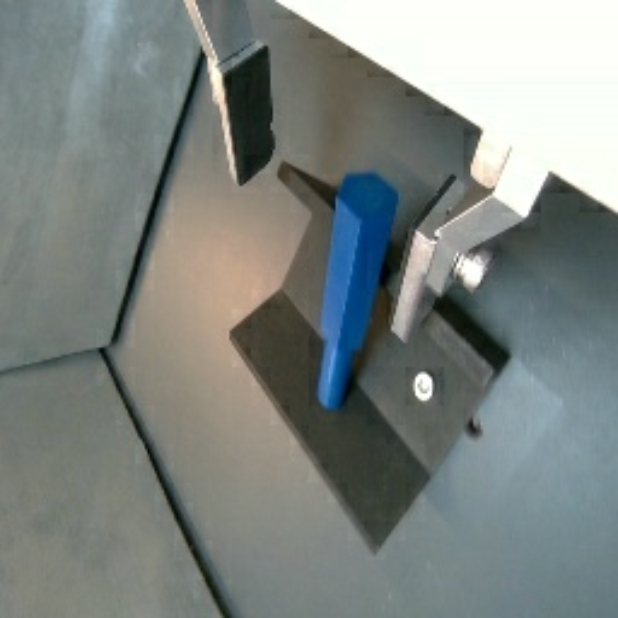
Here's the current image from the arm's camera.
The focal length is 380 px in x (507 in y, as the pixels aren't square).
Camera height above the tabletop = 197 mm
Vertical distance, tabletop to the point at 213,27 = 108 mm
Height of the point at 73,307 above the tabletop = 33 mm
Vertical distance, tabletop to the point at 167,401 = 0 mm
